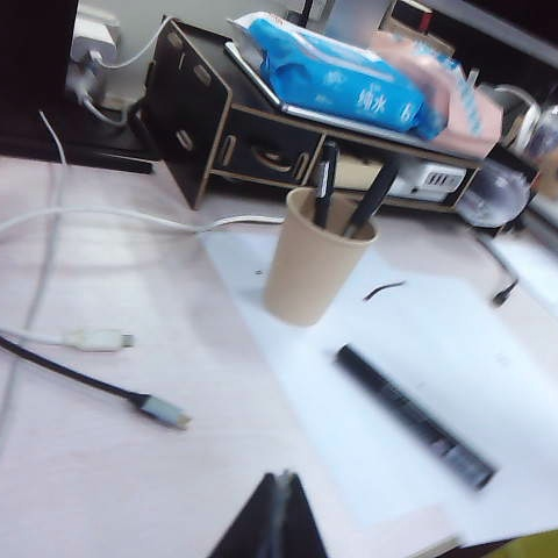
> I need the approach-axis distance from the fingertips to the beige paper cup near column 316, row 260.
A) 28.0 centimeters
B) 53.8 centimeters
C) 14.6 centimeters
A
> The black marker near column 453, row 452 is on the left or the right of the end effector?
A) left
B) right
B
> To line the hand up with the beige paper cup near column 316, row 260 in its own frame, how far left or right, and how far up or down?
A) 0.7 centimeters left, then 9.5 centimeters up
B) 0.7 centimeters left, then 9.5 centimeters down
B
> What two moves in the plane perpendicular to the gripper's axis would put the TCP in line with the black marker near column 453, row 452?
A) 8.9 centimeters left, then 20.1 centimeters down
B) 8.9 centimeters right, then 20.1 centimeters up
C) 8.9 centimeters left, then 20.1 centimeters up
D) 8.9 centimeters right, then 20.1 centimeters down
D
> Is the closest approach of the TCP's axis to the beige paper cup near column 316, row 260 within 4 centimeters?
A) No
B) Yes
A
